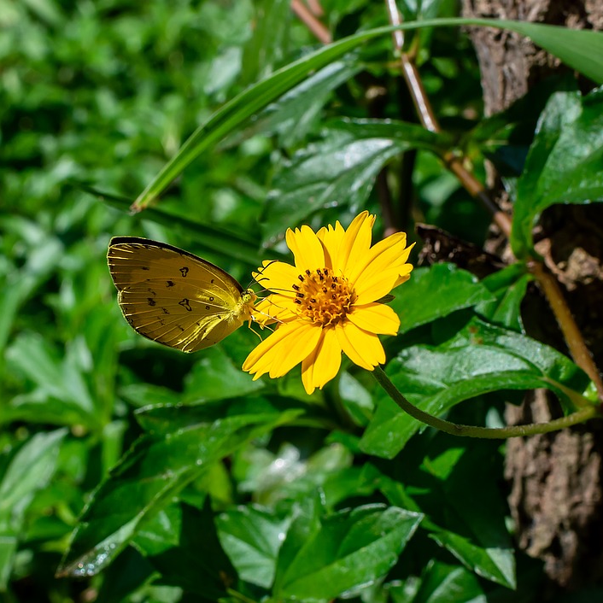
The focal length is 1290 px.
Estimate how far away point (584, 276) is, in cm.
25.0
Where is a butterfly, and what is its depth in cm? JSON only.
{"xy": [176, 294], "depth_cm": 20.5}
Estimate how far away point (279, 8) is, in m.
0.284
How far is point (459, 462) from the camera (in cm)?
23.4
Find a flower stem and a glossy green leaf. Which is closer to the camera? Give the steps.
Flower stem: at (477, 430), depth: about 19.1 cm
Glossy green leaf: at (152, 485), depth: about 23.2 cm
Compare the depths: 19.1 < 23.2
Closer to the camera: flower stem
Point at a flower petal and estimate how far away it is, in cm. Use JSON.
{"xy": [282, 348], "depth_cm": 19.0}
